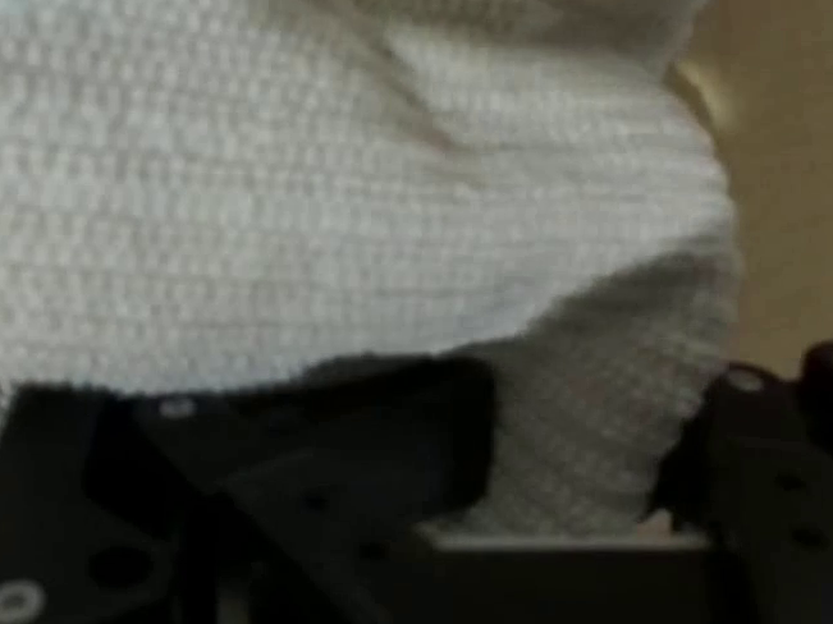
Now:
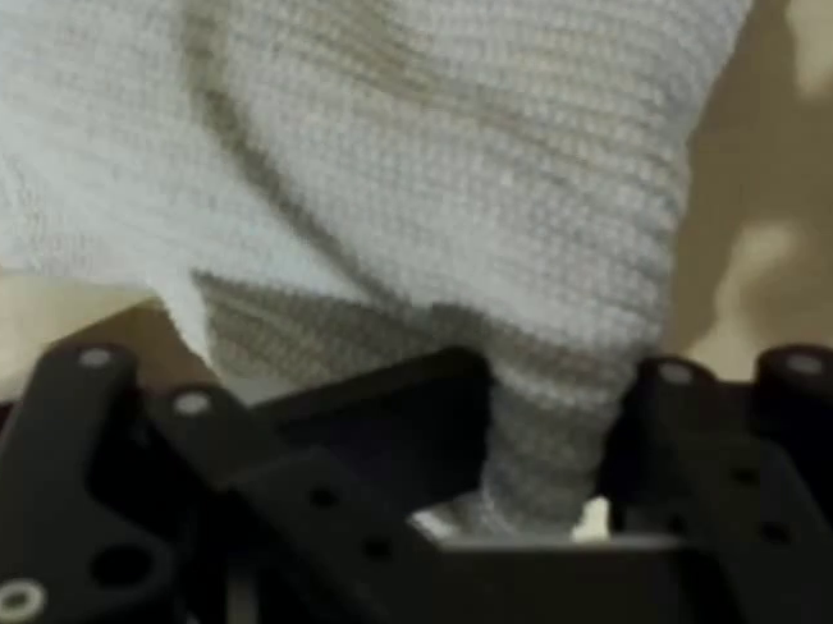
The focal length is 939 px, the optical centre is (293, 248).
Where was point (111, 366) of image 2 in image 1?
moved
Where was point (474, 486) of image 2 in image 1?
moved
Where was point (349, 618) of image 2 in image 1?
on the gripper
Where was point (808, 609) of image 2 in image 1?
on the gripper
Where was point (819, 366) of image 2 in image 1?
on the gripper
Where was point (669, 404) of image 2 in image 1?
on the gripper
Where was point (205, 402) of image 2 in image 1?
on the gripper
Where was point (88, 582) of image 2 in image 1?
on the gripper
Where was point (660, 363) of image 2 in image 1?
on the gripper
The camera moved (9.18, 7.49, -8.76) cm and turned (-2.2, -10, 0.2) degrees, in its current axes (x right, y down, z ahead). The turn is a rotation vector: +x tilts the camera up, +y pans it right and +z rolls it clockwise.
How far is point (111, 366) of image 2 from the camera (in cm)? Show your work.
Match in image 1: it moved, so can't triangulate
Depth ~ 12.4 cm
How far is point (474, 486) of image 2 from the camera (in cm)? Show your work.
Match in image 1: it moved, so can't triangulate
Depth ~ 15.0 cm
